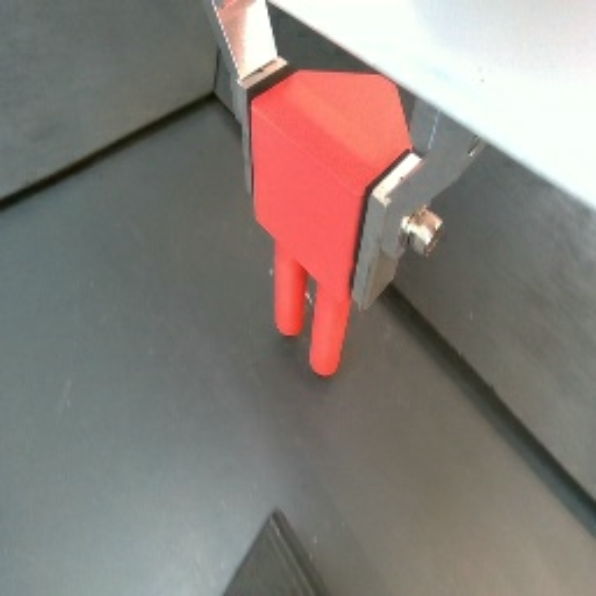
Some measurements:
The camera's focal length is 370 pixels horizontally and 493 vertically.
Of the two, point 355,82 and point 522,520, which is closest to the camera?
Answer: point 355,82
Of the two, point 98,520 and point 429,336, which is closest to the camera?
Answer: point 98,520
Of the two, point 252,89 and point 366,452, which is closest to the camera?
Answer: point 252,89
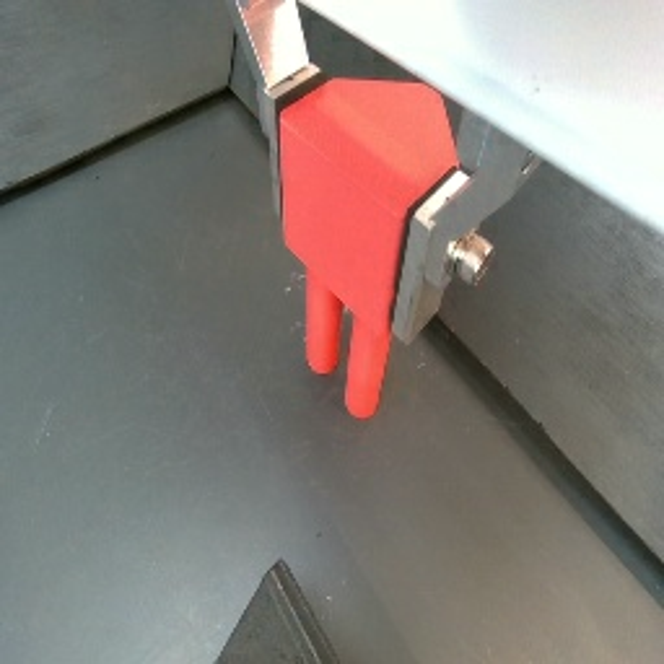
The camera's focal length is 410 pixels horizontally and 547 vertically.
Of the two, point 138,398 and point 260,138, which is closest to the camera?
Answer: point 138,398
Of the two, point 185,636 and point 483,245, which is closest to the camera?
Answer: point 483,245
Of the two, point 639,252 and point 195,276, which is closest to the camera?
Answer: point 639,252
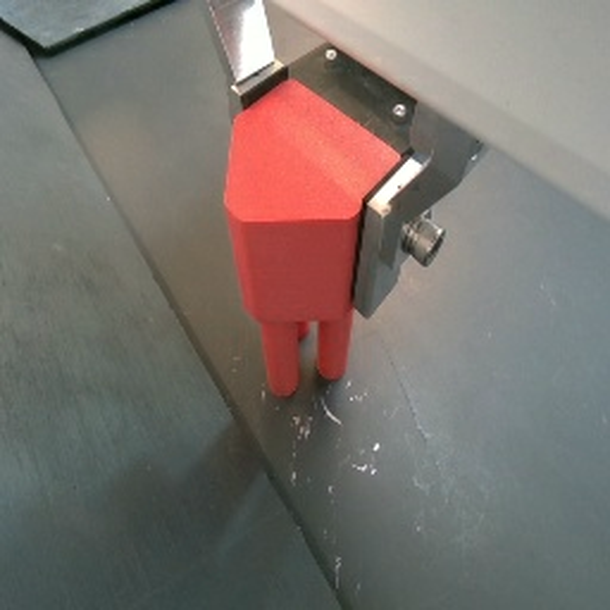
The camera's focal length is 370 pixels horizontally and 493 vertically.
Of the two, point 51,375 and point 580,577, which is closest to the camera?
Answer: point 51,375
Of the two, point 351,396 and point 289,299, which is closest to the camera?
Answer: point 289,299
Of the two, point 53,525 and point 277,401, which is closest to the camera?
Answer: point 53,525
